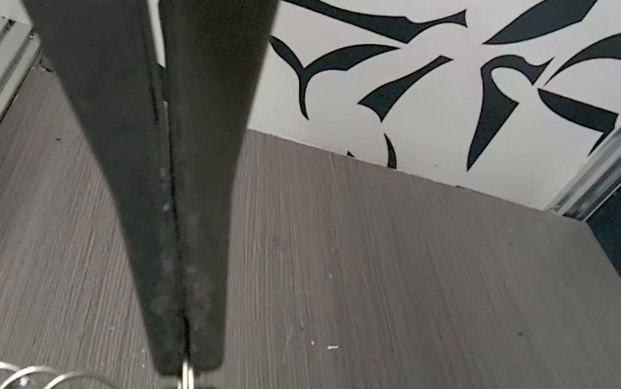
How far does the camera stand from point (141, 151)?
81 millimetres

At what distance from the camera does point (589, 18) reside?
0.666 metres

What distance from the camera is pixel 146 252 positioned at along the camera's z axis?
8.7 cm

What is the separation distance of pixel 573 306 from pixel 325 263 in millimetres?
283

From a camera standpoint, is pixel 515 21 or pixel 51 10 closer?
pixel 51 10

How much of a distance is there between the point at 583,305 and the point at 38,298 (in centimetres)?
55.7

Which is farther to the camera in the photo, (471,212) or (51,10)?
(471,212)

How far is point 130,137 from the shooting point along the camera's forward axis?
80mm

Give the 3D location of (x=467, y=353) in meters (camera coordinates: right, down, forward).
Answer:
(0.130, 0.127, 0.551)

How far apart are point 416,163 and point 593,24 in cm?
25.3

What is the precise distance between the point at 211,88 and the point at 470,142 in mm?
727

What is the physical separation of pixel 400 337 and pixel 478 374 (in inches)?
2.79

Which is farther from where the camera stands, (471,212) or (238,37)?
(471,212)

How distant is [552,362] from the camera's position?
1.940ft

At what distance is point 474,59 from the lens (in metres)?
0.689

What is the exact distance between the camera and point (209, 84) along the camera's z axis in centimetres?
8.1

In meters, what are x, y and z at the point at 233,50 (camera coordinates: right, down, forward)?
(-0.012, -0.021, 0.081)

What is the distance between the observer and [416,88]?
0.710 metres

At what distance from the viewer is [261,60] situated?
0.084 m

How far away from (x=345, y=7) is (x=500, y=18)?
17.6 centimetres

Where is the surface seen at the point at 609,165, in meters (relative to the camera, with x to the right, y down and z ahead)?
(0.361, -0.044, 0.785)
